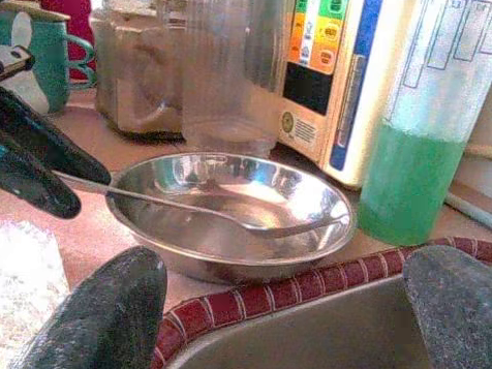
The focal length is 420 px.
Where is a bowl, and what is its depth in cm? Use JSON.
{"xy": [242, 240], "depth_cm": 29.6}
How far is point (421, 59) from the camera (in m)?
0.26
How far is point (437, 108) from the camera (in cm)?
26.8
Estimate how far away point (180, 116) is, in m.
0.43
